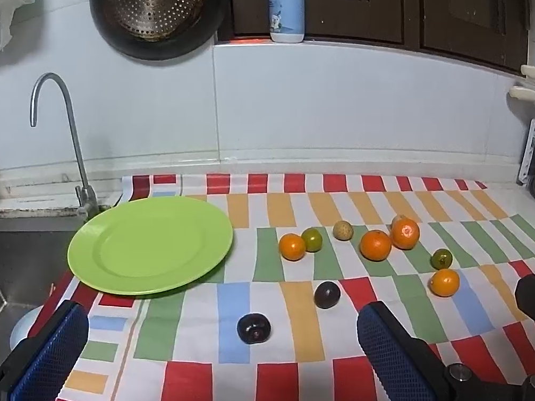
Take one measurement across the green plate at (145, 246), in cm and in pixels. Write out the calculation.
Real span ≈ 21.6 cm
Opposite edges: (68, 262), (232, 229)
Apparent span = sqrt((232 - 68)^2 + (262 - 229)^2) = 167 px
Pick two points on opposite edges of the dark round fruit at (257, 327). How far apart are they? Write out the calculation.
Real span ≈ 3.0 cm
Opposite edges: (237, 331), (270, 325)
Apparent span = sqrt((270 - 237)^2 + (331 - 325)^2) = 34 px
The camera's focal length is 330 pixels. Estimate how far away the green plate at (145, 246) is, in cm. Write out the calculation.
Distance = focal length * real span / apparent span = 330 * 21.6 / 167 = 42.7 cm
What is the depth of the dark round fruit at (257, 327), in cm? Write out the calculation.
Distance = focal length * real span / apparent span = 330 * 3.0 / 34 = 29.1 cm
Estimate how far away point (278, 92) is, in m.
0.516
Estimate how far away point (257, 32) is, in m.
0.524
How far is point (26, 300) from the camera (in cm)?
60.1
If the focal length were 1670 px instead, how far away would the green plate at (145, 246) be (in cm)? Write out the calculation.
Distance = focal length * real span / apparent span = 1670 * 21.6 / 167 = 216.0 cm
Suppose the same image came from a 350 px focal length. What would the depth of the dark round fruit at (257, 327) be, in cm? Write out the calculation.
Distance = focal length * real span / apparent span = 350 * 3.0 / 34 = 30.9 cm
